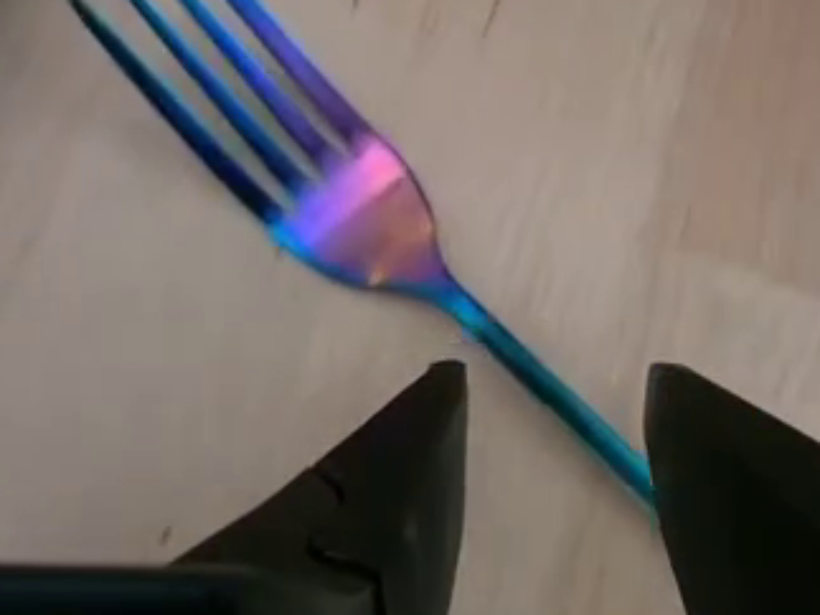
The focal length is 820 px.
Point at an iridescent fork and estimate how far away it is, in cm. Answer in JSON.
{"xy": [354, 224], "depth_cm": 13.6}
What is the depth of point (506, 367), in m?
0.13
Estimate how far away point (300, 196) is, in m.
0.14
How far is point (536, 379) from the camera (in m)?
0.13
